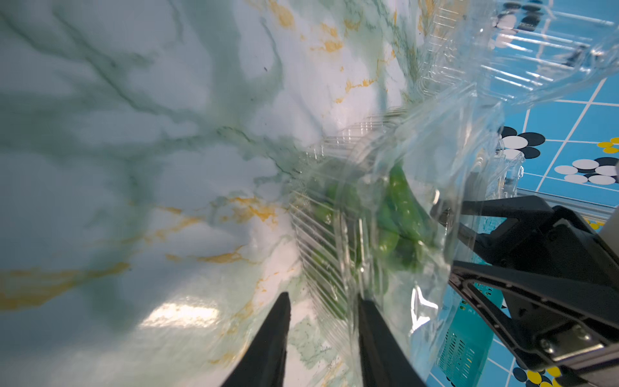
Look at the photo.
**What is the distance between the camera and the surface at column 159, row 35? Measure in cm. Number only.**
6.8

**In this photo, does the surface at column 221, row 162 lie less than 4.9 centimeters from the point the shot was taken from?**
No

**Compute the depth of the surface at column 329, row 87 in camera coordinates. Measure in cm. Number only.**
12.6

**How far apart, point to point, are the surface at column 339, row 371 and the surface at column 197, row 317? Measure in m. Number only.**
0.184

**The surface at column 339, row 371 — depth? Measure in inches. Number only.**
8.5

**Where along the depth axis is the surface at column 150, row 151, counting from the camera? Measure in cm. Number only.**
7.3

